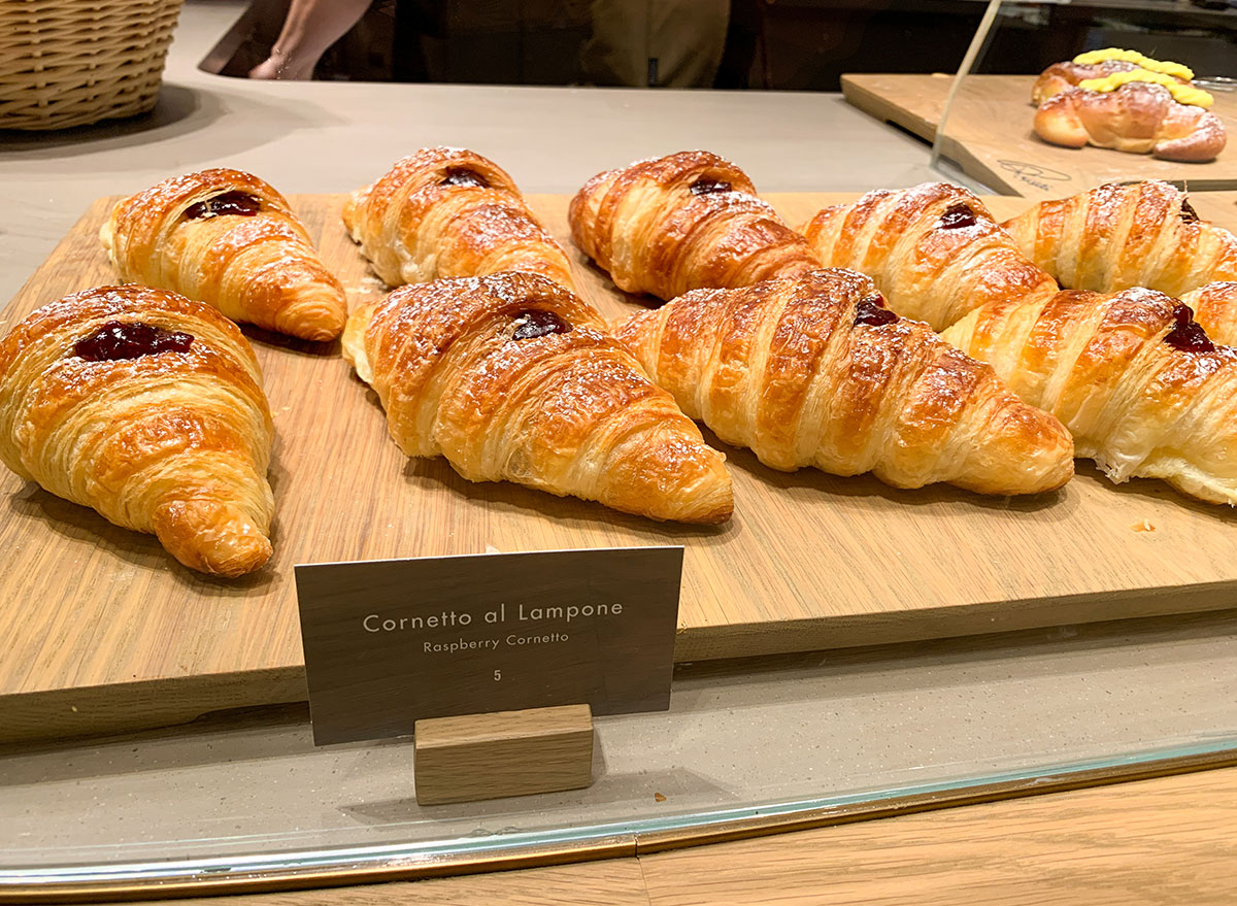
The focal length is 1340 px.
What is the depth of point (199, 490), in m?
0.356
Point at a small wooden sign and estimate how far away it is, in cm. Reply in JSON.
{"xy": [485, 636], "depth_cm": 31.3}
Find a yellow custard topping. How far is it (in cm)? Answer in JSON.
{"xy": [1152, 79], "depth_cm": 66.1}
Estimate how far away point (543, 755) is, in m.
0.320
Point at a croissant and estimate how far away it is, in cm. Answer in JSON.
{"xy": [843, 388], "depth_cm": 41.0}
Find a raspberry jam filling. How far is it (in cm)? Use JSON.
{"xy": [130, 342], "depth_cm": 38.3}
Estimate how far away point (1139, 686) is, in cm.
36.8
